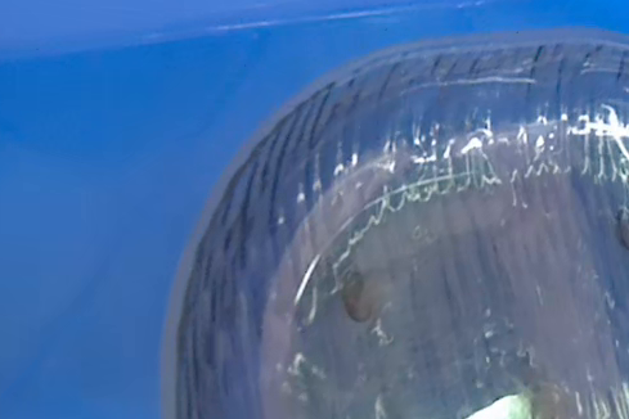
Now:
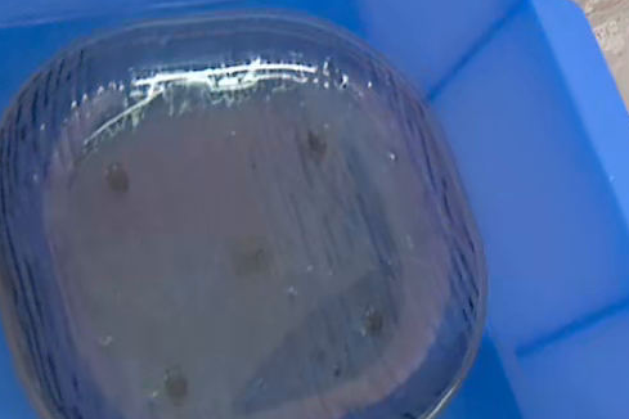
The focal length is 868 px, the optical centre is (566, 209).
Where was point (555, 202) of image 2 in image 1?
out of view
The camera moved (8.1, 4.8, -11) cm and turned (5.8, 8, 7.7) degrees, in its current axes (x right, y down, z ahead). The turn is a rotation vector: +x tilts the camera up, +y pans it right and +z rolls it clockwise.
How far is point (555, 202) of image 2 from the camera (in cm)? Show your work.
In image 1: out of view, so can't triangulate
Depth ≈ 28.6 cm
